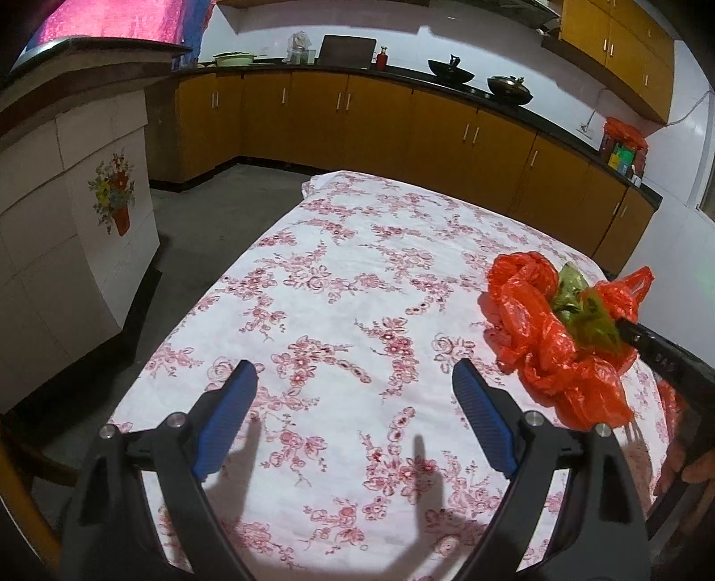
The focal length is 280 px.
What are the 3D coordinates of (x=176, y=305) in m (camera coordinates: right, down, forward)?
(-0.605, 0.046, 0.782)

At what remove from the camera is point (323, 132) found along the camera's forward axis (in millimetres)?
1489

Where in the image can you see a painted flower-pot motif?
(114, 191)

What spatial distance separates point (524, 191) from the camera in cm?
136.8

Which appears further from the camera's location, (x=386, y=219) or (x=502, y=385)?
(x=386, y=219)

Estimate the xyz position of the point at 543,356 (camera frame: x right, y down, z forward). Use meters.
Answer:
(0.140, 0.048, 0.166)

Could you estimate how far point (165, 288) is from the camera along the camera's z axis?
2.695 feet

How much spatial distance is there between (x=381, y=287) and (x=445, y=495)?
172 mm

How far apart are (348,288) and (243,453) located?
0.498 feet

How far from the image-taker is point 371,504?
0.112 meters

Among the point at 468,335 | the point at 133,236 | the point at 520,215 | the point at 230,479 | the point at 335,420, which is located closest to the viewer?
the point at 230,479

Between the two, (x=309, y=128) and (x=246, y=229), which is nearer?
(x=246, y=229)

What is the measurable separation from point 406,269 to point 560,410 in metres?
0.195

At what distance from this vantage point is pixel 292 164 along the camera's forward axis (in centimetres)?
172.7

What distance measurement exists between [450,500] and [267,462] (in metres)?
0.103

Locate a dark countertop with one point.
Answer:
[402, 75]

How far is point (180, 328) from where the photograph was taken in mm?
171

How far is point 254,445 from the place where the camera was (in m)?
0.125

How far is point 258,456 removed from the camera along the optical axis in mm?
121
